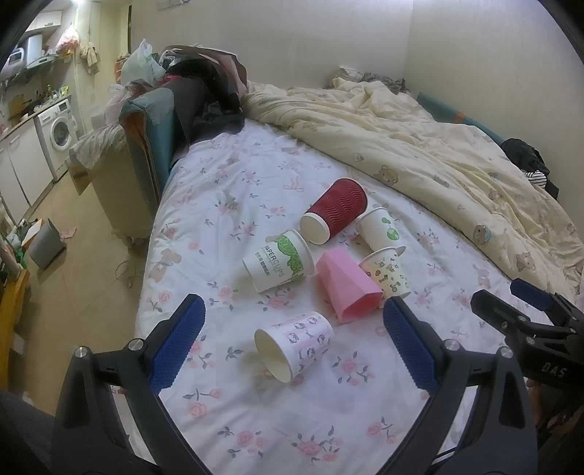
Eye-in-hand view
Looking through the camera, the red ribbed cup at (336, 210) is about 38.2 cm away.
When the pink-patterned cup at (294, 345) and the floral bed sheet at (219, 205) are compared by distance to the camera, the closer is the pink-patterned cup.
Of the cartoon-print cup at (389, 270) and the rumpled yellow duvet at (438, 154), the one in front from the camera's view is the cartoon-print cup.
Measured point to point, the cartoon-print cup at (389, 270) and the green globe at (392, 234) are 9.0 cm apart.
